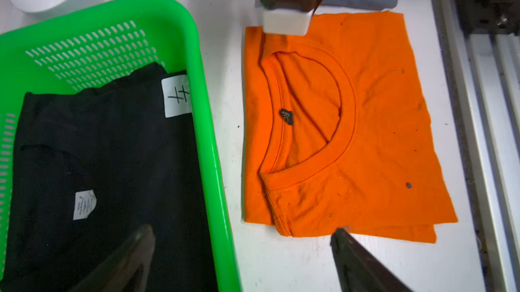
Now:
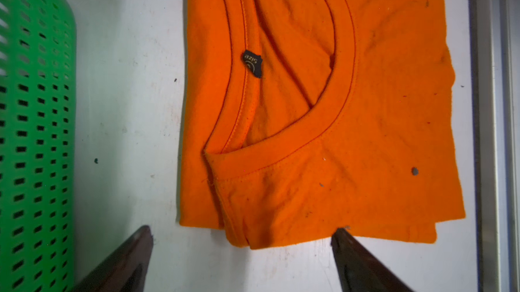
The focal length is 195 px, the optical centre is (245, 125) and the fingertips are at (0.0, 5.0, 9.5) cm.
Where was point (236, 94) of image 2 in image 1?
[277, 136]
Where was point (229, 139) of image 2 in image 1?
[274, 164]
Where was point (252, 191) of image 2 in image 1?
[291, 198]
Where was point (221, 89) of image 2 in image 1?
[267, 133]
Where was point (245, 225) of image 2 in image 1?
[288, 221]
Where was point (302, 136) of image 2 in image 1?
[322, 160]
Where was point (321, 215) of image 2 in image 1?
[341, 216]
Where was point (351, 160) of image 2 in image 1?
[358, 178]
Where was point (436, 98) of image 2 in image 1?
[418, 133]
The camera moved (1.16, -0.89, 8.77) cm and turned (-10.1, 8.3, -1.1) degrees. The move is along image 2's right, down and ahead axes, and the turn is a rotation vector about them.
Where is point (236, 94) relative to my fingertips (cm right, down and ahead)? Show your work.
Same point in image 1: (277, 136)
Lens distortion: small
Without the rotation = (277, 136) rotated by (10.1, -8.3, 1.1) degrees = (249, 102)
Disparity in x = 249 - 236 = 13 px
Pixels from centre = 249 - 245 = 4 px
Depth = (focal length · move right - pixels from centre · move ahead) / disparity = (195 · 1.16 - 4 · 8.77) / 13 = (226.2 - 35.08) / 13 = 191.12 / 13 = 14.7 cm
Right of the camera = (x - centre x) · depth / focal length = (236 - 245) · 14.7 / 195 = -0.7 cm
Down from the camera = (y - centre y) · depth / focal length = (94 - 125) · 14.7 / 195 = -2.3 cm
Offset = (right, down, depth) - fingertips = (-0.7, -2.3, 14.7) - (0.0, 5.0, 9.5) = (-0.7, -7.3, 5.2) cm
Between the fingers? no
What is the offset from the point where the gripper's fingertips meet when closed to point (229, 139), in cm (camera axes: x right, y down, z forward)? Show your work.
Same point in image 1: (274, 164)
Lens distortion: small
Without the rotation = (274, 164) rotated by (10.1, -8.3, 1.1) degrees = (245, 129)
Disparity in x = 245 - 229 = 16 px
Pixels from centre = 245 - 245 = 0 px
Depth = (focal length · move right - pixels from centre · move ahead) / disparity = (195 · 1.16 - 0 · 8.77) / 16 = (226.2 - 0) / 16 = 226.2 / 16 = 14.1 cm
Right of the camera = (x - centre x) · depth / focal length = (229 - 245) · 14.1 / 195 = -1.2 cm
Down from the camera = (y - centre y) · depth / focal length = (139 - 125) · 14.1 / 195 = 1.0 cm
Offset = (right, down, depth) - fingertips = (-1.2, 1.0, 14.1) - (0.0, 5.0, 9.5) = (-1.2, -4.0, 4.6) cm
Between the fingers? no
